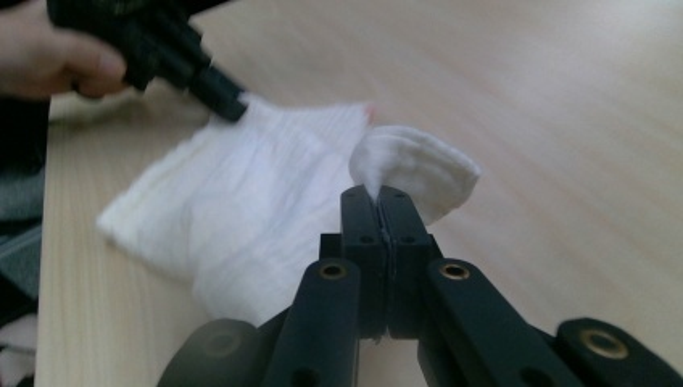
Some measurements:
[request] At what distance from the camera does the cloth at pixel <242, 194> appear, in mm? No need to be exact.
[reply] 226 mm
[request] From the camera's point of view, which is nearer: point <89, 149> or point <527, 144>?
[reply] point <527, 144>
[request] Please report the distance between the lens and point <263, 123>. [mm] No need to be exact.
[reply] 273 mm
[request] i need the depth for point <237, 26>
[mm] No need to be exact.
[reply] 407 mm
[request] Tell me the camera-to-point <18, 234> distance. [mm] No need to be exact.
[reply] 1362 mm
